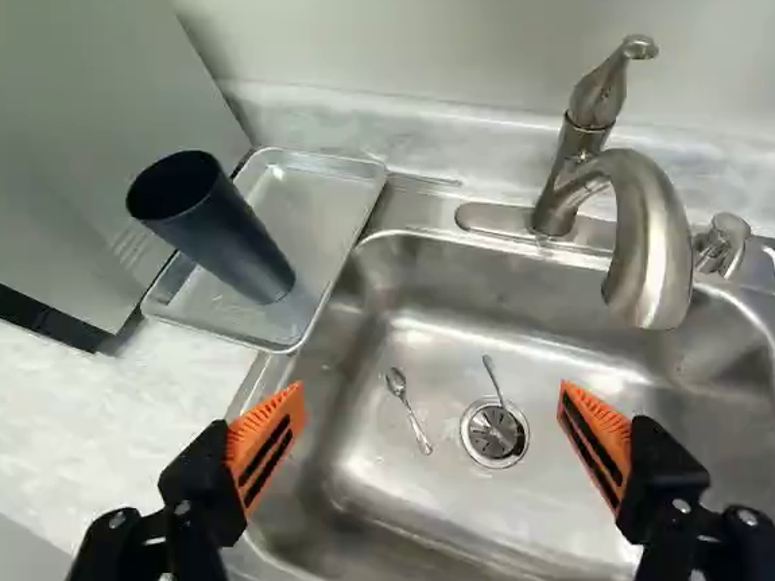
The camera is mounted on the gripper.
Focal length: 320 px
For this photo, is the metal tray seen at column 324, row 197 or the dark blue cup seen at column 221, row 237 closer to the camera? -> dark blue cup
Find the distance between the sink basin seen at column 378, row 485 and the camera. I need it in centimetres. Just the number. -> 51.3
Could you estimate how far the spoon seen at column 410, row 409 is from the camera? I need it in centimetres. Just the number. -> 56.3
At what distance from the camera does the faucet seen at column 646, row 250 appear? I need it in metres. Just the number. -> 0.193
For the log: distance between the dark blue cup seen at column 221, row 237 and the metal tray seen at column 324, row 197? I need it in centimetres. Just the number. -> 22.6
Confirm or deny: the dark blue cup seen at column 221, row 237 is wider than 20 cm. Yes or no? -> no
